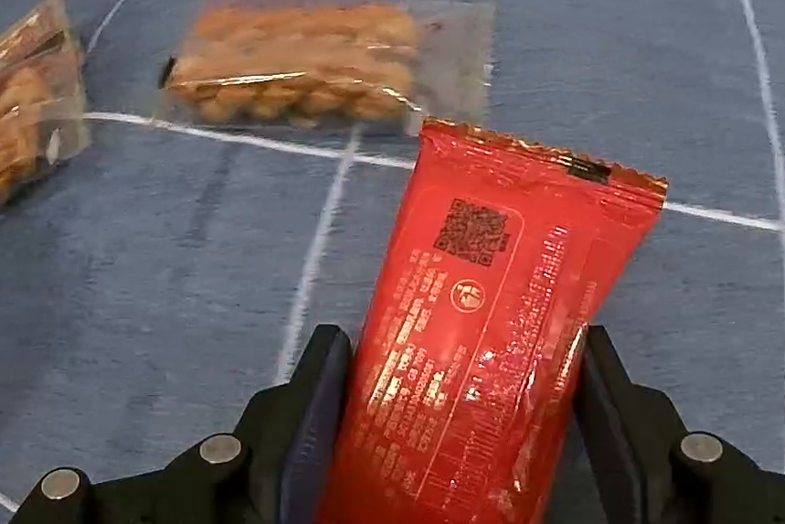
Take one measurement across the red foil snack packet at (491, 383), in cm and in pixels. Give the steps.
True size ~ 4.4 cm
Opposite edges: (360, 339), (569, 410)
Size in pixels = sqrt((569 - 360)**2 + (410 - 339)**2) = 221 px
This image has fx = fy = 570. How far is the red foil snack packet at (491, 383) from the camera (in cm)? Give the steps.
Depth = focal length * true size / size in pixels = 570 * 4.4 / 221 = 11.3 cm
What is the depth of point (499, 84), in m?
0.17
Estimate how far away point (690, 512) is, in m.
0.07
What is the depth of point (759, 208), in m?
0.14
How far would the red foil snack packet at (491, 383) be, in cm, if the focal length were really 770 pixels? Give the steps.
Depth = focal length * true size / size in pixels = 770 * 4.4 / 221 = 15.3 cm
